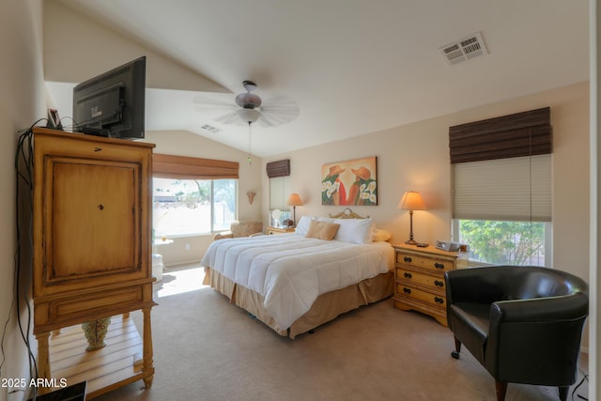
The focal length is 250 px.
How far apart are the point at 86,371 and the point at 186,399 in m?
0.74

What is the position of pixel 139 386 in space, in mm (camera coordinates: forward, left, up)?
(1771, 1149, -1327)

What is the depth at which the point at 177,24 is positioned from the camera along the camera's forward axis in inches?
94.0

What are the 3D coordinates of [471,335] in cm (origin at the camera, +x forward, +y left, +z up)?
(174, -120, -95)

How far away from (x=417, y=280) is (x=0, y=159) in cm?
334

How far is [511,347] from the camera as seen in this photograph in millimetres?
1481

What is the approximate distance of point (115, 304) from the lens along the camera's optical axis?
1552 mm

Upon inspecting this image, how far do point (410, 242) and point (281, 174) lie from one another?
323 cm

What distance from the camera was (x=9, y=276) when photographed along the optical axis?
3.99ft

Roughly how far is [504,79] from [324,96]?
1.84 m

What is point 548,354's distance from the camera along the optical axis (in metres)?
1.45

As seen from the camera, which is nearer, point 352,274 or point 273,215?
point 352,274

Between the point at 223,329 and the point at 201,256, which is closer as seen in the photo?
the point at 223,329

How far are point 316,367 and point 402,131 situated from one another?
3095 millimetres

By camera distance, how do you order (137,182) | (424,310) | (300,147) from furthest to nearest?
(300,147) > (424,310) > (137,182)

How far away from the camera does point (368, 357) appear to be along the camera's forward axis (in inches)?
81.7

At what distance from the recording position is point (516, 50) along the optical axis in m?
2.04

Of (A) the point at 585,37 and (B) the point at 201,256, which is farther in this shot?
(B) the point at 201,256

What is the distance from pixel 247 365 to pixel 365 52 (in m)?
2.91

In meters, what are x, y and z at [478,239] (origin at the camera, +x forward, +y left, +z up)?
(2.89, -2.07, -0.45)

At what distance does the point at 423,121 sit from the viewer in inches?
130

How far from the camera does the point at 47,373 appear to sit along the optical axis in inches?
54.9

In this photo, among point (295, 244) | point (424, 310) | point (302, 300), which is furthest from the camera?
point (295, 244)
